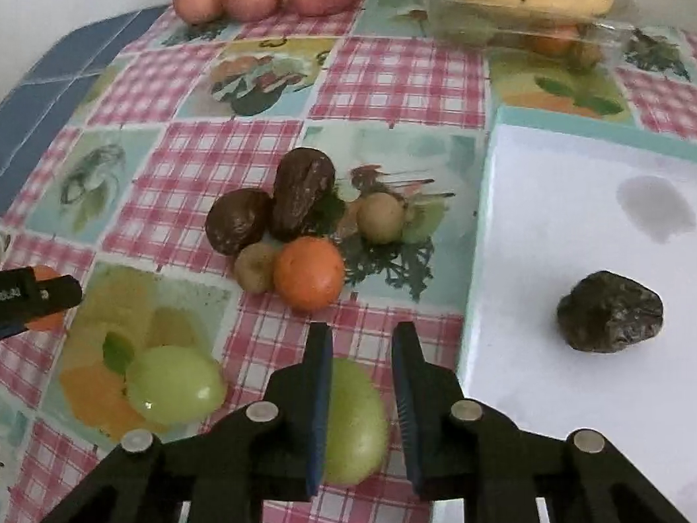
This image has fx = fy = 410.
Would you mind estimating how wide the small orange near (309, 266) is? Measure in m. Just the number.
0.033

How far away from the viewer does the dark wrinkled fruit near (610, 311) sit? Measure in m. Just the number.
0.142

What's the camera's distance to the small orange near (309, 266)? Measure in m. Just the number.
0.183

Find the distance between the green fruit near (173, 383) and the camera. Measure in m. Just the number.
0.155

